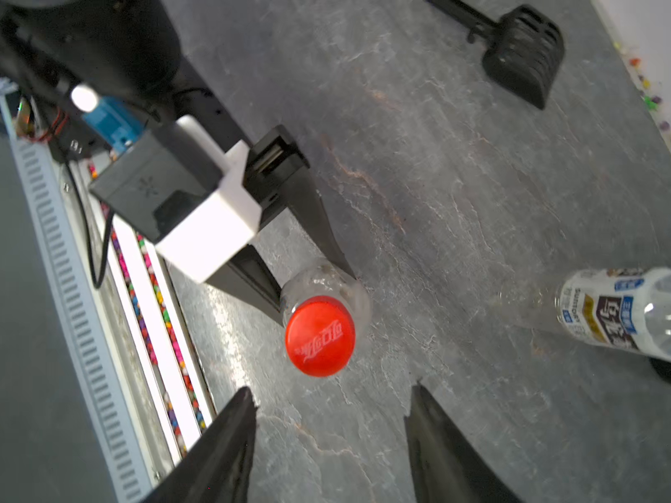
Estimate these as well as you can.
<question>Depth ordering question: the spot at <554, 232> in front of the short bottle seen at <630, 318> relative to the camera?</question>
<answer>nope</answer>
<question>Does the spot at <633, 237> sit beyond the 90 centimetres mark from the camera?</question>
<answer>nope</answer>
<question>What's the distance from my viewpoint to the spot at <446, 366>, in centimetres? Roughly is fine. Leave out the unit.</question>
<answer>36</answer>
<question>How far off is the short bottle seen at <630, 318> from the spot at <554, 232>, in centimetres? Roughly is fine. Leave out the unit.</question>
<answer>21</answer>
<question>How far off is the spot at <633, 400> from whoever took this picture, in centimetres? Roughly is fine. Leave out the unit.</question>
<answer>38</answer>
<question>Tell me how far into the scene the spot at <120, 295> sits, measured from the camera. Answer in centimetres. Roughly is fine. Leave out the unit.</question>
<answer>35</answer>
